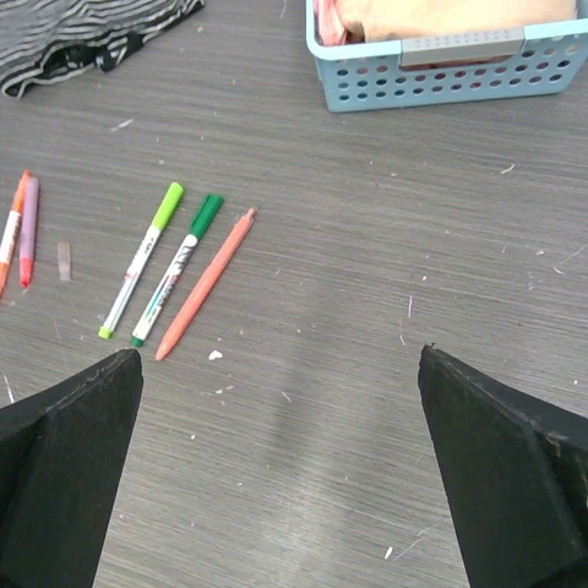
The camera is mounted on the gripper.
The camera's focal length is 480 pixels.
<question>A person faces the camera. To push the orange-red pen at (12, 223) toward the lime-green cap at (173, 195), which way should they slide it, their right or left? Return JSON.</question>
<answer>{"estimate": "left"}</answer>
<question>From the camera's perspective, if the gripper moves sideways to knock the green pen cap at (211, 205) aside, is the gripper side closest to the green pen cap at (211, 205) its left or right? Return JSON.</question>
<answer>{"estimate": "left"}</answer>
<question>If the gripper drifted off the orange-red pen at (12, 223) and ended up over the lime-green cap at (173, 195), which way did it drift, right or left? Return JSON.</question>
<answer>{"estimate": "right"}</answer>
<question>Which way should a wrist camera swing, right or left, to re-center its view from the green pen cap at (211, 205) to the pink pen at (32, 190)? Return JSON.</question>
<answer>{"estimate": "left"}</answer>
